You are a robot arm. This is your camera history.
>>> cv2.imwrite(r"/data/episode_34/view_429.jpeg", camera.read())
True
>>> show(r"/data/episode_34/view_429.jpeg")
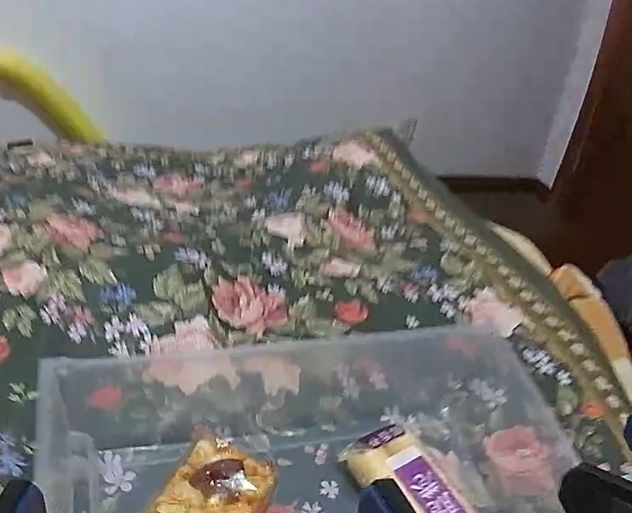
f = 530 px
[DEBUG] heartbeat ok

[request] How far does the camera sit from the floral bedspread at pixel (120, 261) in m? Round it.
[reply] 0.37
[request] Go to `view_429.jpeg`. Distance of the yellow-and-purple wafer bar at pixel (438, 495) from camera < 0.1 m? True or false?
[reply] False
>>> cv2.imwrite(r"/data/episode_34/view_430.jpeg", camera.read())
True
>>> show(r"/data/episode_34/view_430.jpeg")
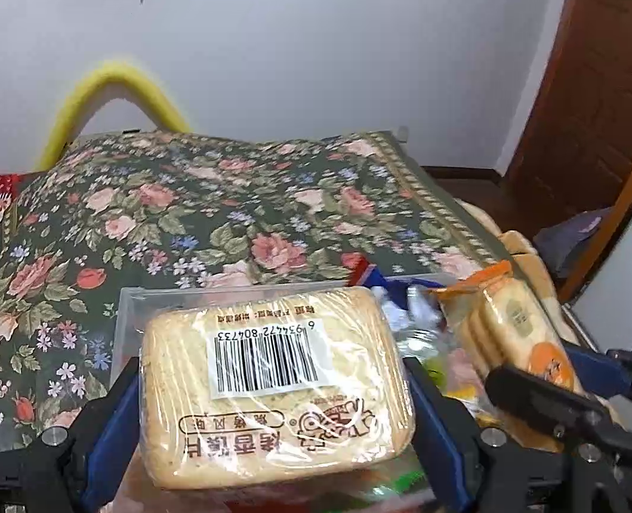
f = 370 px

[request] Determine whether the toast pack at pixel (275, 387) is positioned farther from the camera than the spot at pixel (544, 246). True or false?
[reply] False
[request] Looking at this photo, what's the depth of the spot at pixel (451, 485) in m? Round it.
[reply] 0.07
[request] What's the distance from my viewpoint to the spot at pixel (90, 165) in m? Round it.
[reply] 0.43
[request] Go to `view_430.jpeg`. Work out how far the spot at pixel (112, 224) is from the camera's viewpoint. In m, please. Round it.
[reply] 0.33
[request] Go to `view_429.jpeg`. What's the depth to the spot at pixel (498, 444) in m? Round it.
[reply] 0.29
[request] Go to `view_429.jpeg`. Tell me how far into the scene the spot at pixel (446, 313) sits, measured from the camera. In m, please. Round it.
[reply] 0.42
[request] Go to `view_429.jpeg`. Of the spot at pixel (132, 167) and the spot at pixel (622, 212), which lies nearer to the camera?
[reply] spot at pixel (132, 167)
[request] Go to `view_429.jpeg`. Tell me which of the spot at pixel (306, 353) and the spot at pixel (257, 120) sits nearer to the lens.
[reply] spot at pixel (306, 353)
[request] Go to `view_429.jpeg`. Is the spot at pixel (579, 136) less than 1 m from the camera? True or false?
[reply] False
